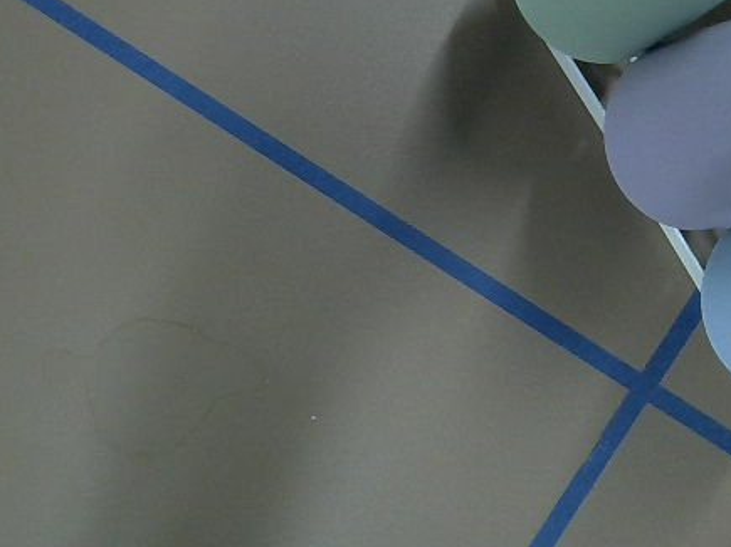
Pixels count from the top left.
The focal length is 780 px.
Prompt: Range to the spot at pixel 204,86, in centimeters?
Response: Around 36.7 centimeters.

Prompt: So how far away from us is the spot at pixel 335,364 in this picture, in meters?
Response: I'd say 0.369 meters.

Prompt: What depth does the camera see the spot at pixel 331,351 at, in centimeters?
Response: The spot at pixel 331,351 sits about 36.9 centimeters away.

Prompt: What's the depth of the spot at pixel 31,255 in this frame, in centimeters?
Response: Estimated at 36.8 centimeters.

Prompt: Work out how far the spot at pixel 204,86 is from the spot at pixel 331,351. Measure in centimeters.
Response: Straight line: 14.0 centimeters.

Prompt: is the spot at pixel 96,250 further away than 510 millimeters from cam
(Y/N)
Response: N.

